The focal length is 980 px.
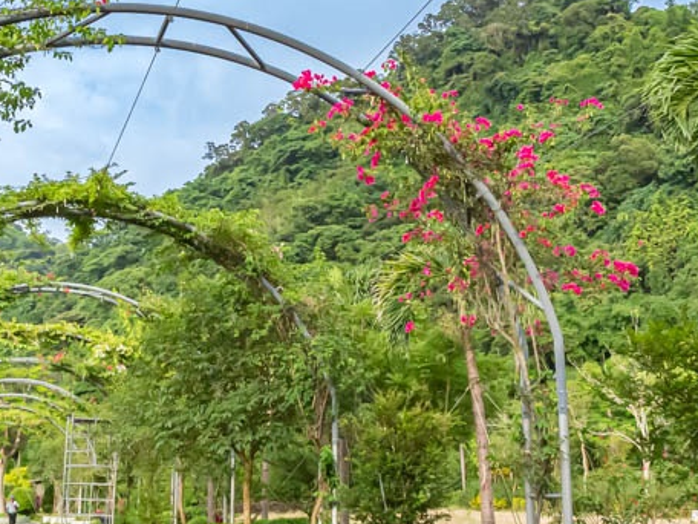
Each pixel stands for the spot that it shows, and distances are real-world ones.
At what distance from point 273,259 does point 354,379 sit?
1362mm

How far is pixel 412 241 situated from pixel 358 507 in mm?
2293

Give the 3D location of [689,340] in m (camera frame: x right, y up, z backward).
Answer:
(1.43, -0.33, -4.19)

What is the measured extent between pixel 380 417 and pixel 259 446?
2863 millimetres

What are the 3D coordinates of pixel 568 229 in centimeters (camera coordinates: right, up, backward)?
(163, 24, -736)

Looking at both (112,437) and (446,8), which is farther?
(446,8)

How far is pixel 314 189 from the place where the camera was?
28.1m

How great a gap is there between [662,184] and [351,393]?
99.5 feet

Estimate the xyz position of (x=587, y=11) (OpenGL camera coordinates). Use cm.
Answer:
(1104, 1163, -4626)

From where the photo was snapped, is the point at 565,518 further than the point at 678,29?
No

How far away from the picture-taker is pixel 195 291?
10474 mm

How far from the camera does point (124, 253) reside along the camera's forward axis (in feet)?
96.9

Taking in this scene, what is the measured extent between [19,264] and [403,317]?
559 centimetres

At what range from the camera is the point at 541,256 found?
23.4 ft

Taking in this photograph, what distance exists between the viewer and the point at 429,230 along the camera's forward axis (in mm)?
7318

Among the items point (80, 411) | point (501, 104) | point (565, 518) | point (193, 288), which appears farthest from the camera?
point (501, 104)

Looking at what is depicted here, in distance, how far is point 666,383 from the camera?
14.0ft

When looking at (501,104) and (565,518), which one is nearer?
(565,518)

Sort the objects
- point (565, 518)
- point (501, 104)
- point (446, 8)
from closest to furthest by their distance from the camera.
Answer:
point (565, 518) < point (501, 104) < point (446, 8)

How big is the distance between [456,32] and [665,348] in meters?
45.6

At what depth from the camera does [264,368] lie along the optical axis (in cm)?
1040

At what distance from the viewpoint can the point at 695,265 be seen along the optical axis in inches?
1266

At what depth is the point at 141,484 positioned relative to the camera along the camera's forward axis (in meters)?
19.4
